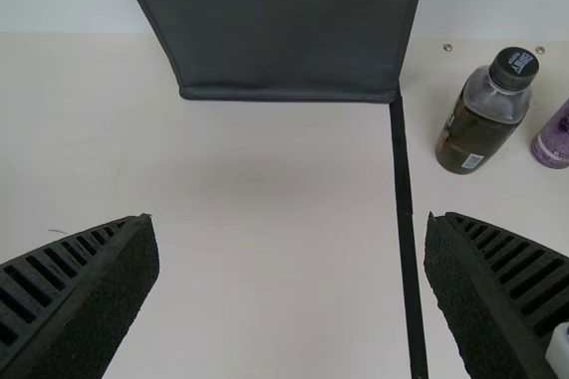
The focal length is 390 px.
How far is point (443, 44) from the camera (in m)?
0.60
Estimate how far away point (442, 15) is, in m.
0.57
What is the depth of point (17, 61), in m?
0.57
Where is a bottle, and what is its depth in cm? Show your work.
Pixel: (492, 104)
Opposite edges: (460, 96), (518, 125)
Apparent size = √((518 − 460)² + (125 − 96)²) = 65 px
Real size ≈ 6.5 cm
Distance from the camera = focal length × real size ÷ apparent size = 390 × 6.5 ÷ 65 = 39.0 cm
